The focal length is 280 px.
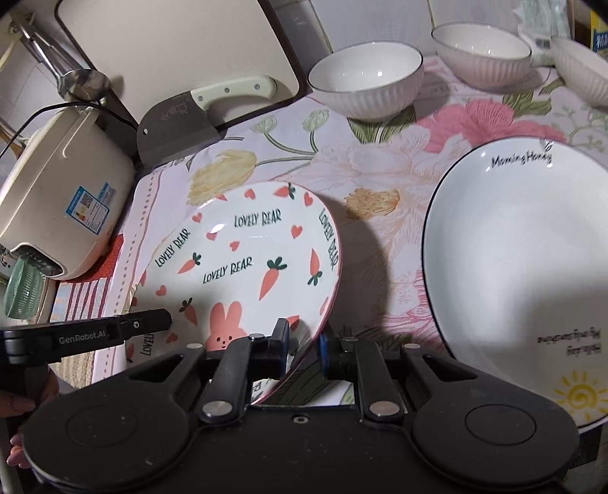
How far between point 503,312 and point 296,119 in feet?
0.961

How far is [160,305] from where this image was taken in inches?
8.40

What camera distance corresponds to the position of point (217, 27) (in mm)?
242

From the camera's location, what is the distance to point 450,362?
76mm

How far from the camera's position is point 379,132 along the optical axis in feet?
0.822

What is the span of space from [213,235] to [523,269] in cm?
23.9

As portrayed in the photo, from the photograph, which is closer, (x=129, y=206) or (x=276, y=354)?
(x=276, y=354)

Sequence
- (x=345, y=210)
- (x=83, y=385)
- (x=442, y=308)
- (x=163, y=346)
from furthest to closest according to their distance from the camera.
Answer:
1. (x=83, y=385)
2. (x=345, y=210)
3. (x=163, y=346)
4. (x=442, y=308)

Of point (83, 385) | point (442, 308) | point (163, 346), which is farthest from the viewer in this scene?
point (83, 385)

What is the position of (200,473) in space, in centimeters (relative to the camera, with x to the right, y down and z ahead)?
(-1.8, 3.7, 3.8)

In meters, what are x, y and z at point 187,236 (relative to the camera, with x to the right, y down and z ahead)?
(-0.099, -0.024, 0.236)

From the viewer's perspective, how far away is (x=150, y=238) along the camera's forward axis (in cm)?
32.2

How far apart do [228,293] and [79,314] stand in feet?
1.082

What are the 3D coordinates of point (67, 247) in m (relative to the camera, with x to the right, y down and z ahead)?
(-0.332, -0.022, 0.304)

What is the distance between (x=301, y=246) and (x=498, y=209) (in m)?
0.144

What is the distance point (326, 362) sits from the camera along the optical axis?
9.7 centimetres

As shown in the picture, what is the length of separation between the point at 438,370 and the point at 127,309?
0.325 meters

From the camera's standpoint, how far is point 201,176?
330 mm

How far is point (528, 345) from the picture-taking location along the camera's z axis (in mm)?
123

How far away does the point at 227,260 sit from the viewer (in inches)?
8.72

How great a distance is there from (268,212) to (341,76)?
0.620ft

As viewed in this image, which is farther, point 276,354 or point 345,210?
point 345,210

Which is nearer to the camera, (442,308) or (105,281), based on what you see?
(442,308)
